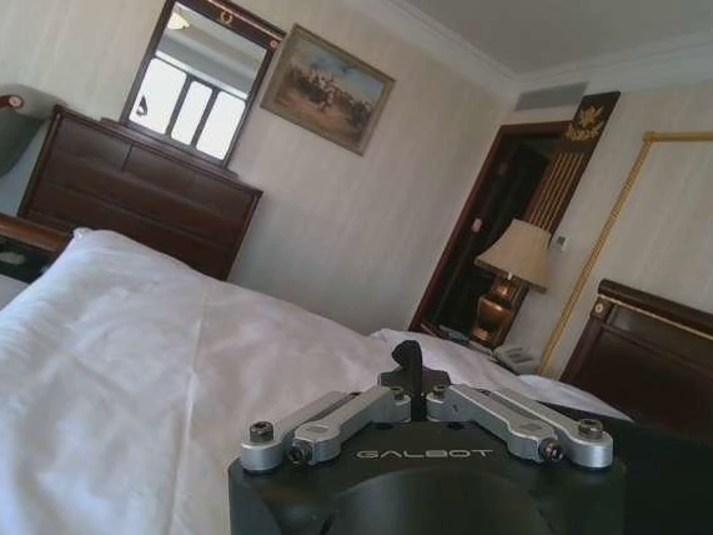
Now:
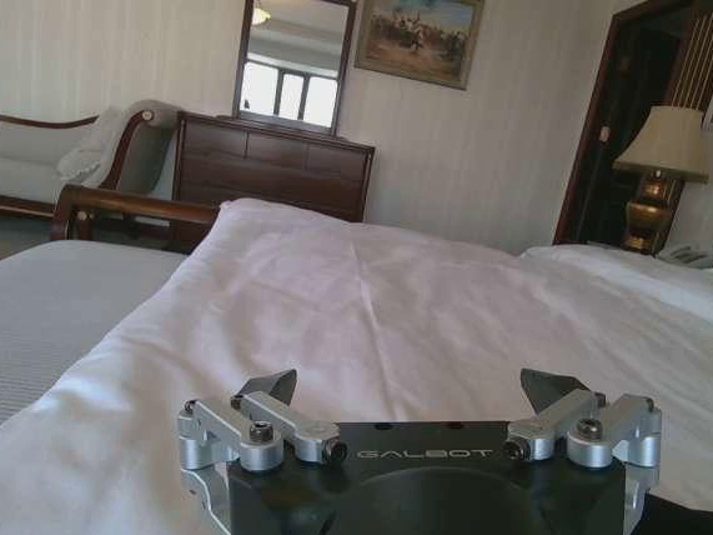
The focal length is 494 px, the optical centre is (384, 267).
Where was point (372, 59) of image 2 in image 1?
[280, 104]
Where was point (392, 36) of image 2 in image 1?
[304, 89]
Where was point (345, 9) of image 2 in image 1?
[263, 51]
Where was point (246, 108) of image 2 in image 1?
[139, 113]
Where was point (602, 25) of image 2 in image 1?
[490, 131]
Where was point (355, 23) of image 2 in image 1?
[270, 66]
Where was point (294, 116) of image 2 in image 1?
[187, 140]
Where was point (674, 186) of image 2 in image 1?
[520, 291]
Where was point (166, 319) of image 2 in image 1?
out of view
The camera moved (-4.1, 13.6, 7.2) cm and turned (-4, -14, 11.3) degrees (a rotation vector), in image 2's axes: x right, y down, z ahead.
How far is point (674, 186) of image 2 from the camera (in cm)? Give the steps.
Same point in image 1: (520, 291)
Lens distortion: small
With the camera's turn undone = (520, 291) rotated by (4, 14, -11.3) degrees = (661, 214)
Shift in y = 214 - 186 = 28 px
Pixels from centre = 214 - 267 = -53 px
Depth = (focal length · move down - pixels from centre · move ahead) / shift = (494 · 13.6 - (-53) · 7.2) / 28 = (6718.4 - (-381.6)) / 28 = 7100 / 28 = 253.6 cm
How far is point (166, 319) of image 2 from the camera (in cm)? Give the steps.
Same point in image 1: out of view, so can't triangulate
Depth by eye ≈ 55.7 cm
